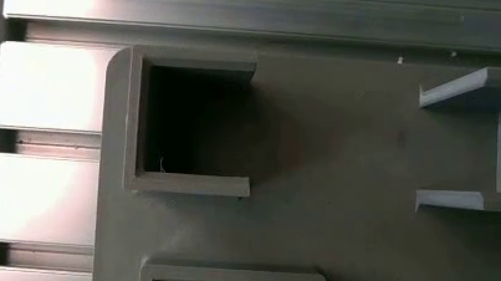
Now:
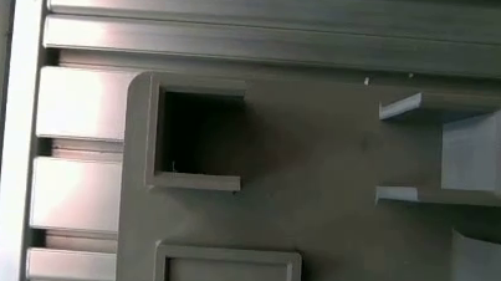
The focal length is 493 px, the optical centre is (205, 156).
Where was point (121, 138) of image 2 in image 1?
[98, 130]
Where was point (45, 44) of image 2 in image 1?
[5, 13]
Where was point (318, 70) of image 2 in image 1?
[343, 46]
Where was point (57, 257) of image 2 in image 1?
[20, 278]
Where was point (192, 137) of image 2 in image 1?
[186, 128]
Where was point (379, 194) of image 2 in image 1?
[421, 200]
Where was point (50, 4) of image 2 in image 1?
out of view
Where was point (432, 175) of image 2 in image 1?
[484, 177]
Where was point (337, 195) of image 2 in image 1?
[367, 201]
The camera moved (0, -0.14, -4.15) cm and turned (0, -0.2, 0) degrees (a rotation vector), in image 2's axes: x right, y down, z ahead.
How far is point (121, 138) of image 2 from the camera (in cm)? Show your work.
Match in image 1: (98, 130)
Lens distortion: small
Corrected for the turn = (98, 130) rotated by (0, 0.2, 0) degrees = (100, 130)
Shift in x = 100 - 121 = -21 px
Pixels from centre = 100 - 205 = -105 px
Depth = (focal length * move right - pixels from centre * move ahead) / shift = (493 * 0 - (-105) * (-4.15)) / (-21) = (0 - 435.75) / (-21) = -435.75 / (-21) = 20.8 cm
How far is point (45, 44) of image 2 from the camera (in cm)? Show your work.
Match in image 1: (5, 13)
Lens distortion: small
Corrected for the turn = (5, 13) rotated by (0, 0.2, 0) degrees = (7, 13)
Shift in x = 7 - 45 = -38 px
Pixels from centre = 7 - 205 = -198 px
Depth = (focal length * move right - pixels from centre * move ahead) / shift = (493 * 0 - (-198) * (-4.15)) / (-38) = (0 - 821.7) / (-38) = -821.7 / (-38) = 21.6 cm
